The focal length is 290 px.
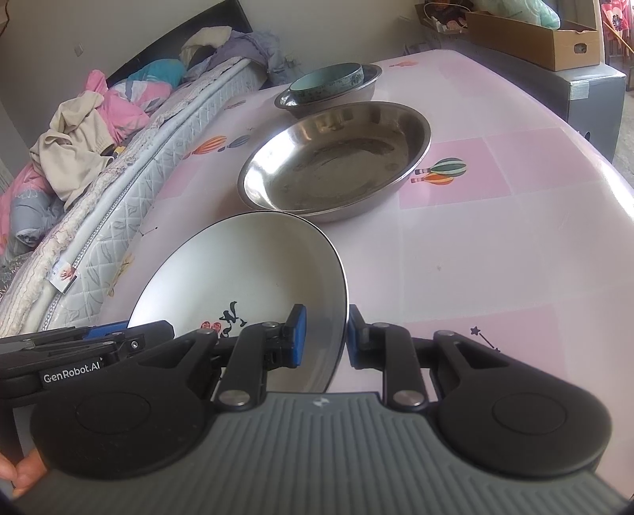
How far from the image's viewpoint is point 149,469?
3.2 centimetres

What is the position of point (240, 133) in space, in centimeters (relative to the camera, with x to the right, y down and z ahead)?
(-14.7, -20.1, 50.2)

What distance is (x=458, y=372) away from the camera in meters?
0.062

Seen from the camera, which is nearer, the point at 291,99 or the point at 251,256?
the point at 251,256

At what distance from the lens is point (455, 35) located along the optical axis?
1103mm

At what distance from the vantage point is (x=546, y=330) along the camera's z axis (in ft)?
0.434

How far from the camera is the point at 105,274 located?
0.556m

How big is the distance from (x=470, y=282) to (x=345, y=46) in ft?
6.233

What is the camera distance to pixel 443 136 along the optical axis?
294 mm

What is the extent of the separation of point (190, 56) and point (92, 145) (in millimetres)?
1109

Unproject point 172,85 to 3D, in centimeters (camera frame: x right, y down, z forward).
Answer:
(-83.9, -89.0, 135.2)

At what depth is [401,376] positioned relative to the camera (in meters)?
0.066

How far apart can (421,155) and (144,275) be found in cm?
31.9

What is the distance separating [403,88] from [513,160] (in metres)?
0.257

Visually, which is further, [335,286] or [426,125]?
[426,125]

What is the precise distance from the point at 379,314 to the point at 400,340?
0.334 feet

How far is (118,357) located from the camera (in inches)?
4.99

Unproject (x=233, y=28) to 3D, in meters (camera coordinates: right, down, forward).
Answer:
(-0.570, -1.395, 1.494)

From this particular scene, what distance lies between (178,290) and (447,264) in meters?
0.193

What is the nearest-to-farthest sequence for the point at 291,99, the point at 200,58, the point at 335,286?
the point at 335,286, the point at 291,99, the point at 200,58

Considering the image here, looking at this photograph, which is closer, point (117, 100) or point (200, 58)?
point (117, 100)

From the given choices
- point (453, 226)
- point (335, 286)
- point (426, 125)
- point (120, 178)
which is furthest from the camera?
point (120, 178)

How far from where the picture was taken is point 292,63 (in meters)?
1.702
